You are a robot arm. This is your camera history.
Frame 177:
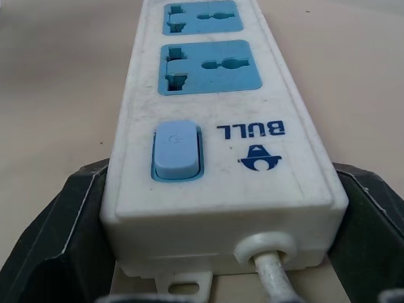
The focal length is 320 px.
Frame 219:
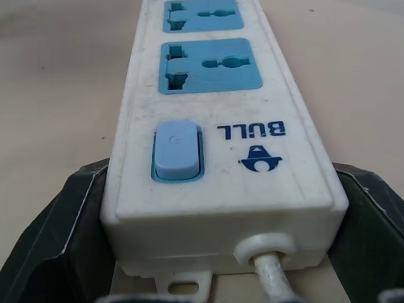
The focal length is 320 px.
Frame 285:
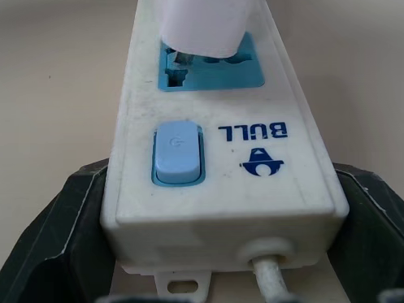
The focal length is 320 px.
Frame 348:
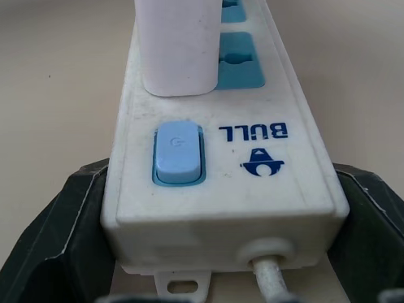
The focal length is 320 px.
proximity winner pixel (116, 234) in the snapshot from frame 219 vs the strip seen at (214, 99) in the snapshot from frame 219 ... pixel (116, 234) in the snapshot from frame 219
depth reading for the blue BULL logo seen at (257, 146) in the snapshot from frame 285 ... 0.08 m
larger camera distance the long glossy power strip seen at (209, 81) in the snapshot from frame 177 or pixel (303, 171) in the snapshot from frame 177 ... the long glossy power strip seen at (209, 81) in the snapshot from frame 177
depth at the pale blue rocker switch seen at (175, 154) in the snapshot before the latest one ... 0.08 m
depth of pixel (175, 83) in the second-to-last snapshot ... 0.10 m
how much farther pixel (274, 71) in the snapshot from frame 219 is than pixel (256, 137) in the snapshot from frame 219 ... 0.02 m
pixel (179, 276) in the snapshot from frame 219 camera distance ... 0.09 m
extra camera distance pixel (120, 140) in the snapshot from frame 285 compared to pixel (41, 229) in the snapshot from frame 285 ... 0.02 m
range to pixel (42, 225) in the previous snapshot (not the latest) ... 0.06 m
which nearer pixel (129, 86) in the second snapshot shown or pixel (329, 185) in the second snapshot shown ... pixel (329, 185) in the second snapshot shown
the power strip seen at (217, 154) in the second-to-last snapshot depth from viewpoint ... 0.08 m
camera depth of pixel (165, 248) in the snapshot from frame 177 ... 0.08 m
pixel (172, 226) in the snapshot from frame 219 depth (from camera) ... 0.07 m
